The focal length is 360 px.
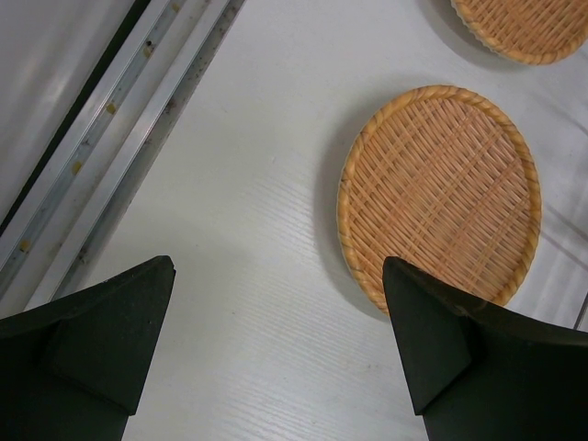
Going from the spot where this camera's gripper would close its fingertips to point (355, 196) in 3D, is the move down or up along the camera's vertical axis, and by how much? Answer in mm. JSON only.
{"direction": "up", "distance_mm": 35}

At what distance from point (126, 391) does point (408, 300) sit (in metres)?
0.09

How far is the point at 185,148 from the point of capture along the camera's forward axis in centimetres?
21.9

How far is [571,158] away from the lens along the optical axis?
1.043 ft

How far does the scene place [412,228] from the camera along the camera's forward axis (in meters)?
0.26

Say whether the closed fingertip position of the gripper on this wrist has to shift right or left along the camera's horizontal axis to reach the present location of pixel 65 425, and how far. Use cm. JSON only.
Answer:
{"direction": "left", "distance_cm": 4.6}

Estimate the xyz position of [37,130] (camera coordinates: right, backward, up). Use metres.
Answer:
(-0.167, -0.229, 0.061)

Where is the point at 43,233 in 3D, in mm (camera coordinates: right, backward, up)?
(-164, -231, -5)

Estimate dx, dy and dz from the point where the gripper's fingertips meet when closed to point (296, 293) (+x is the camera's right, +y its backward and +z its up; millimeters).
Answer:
(6, -91, -29)

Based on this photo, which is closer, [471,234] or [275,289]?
[275,289]

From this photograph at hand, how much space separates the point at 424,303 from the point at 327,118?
6.76 inches

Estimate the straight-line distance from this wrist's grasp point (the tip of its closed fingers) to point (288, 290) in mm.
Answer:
94

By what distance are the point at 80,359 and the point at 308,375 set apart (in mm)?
186

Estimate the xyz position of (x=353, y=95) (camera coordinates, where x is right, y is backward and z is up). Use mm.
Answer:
(40, -252, 92)

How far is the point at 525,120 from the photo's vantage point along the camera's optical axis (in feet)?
0.98

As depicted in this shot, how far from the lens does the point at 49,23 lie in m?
0.22

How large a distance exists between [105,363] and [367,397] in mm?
212

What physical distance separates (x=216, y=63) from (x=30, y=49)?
113 millimetres

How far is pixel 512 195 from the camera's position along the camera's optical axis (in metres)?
0.28

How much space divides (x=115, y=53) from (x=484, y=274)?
31.4 centimetres

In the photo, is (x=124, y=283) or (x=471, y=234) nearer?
(x=124, y=283)

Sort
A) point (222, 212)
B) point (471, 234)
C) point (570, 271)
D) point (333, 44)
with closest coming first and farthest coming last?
point (222, 212)
point (333, 44)
point (471, 234)
point (570, 271)

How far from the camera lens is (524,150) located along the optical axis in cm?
27.6

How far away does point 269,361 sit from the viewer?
0.24 metres

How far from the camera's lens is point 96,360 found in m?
0.09

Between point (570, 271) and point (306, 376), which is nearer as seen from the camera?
point (306, 376)

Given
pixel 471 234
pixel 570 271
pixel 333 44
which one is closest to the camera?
pixel 333 44
